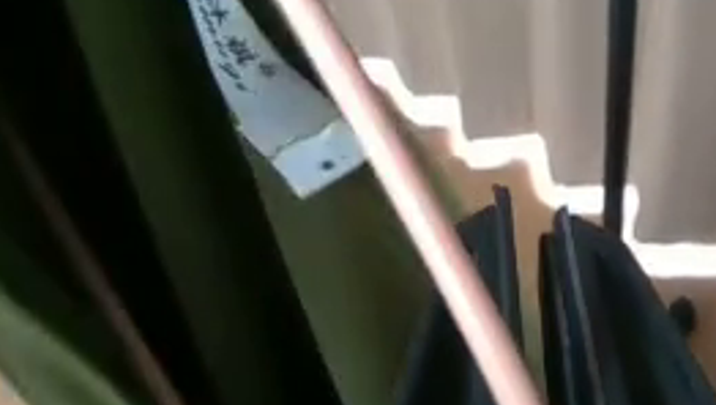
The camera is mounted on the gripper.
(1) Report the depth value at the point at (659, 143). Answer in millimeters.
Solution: 936 millimeters
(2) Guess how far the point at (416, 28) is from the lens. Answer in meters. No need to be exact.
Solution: 1.11 meters
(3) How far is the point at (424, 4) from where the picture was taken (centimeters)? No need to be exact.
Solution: 106 centimeters
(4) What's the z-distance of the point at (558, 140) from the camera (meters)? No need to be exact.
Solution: 1.07 meters
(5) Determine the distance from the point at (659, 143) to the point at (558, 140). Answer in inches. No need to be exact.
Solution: 6 inches
